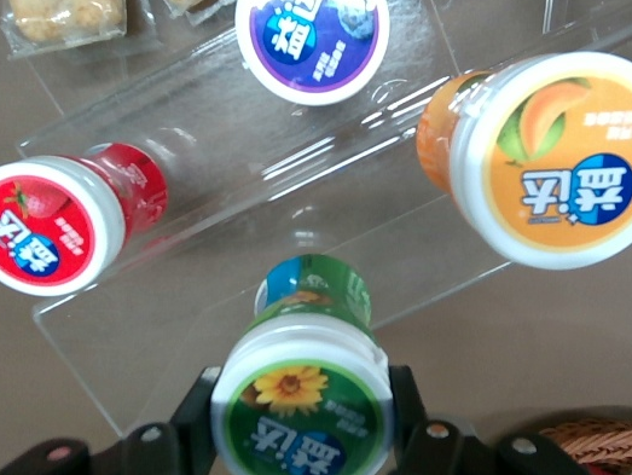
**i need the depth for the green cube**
Green cube not visible

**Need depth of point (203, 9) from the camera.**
307 millimeters

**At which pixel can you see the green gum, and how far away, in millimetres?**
(302, 418), 132 millimeters

